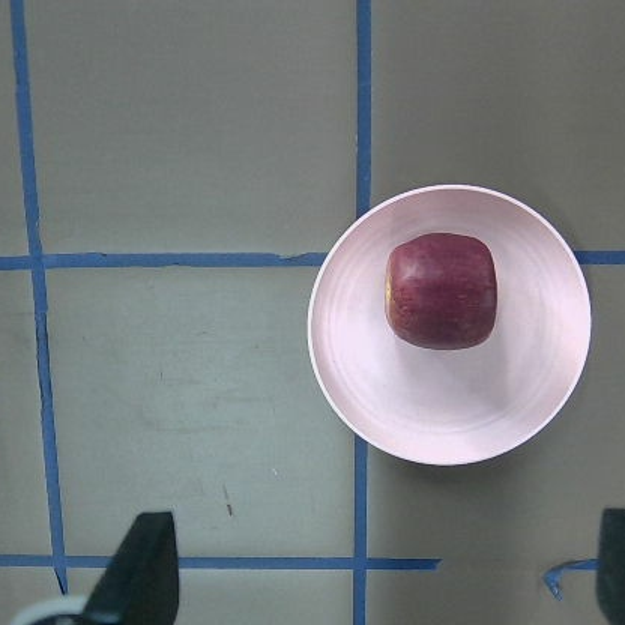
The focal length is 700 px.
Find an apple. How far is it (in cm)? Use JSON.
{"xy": [440, 277], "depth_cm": 43.1}
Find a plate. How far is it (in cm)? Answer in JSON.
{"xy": [431, 406], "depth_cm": 52.2}
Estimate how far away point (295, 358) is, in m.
0.526
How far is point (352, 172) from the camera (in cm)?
50.2
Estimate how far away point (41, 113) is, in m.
0.499
